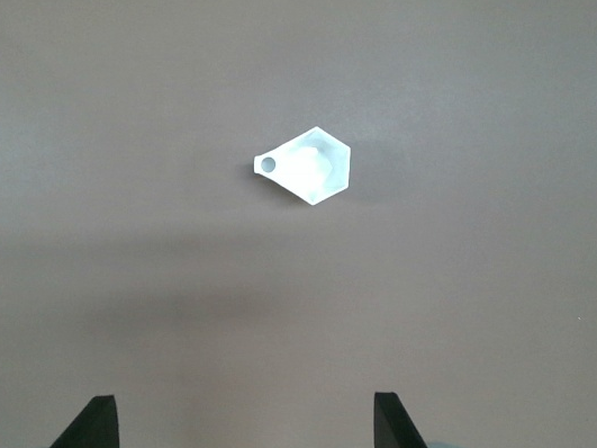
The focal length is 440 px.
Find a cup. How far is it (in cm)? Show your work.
Location: (307, 167)
Edges: (277, 184), (350, 148)
Size in pixels = sqrt((350 - 277)^2 + (184 - 148)^2) = 81 px
Actual size: about 10.3 cm
Distance = focal length * actual size / size in pixels = 440 * 10.3 / 81 = 56.0 cm
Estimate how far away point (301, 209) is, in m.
0.60
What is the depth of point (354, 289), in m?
0.61
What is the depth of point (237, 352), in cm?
63.1
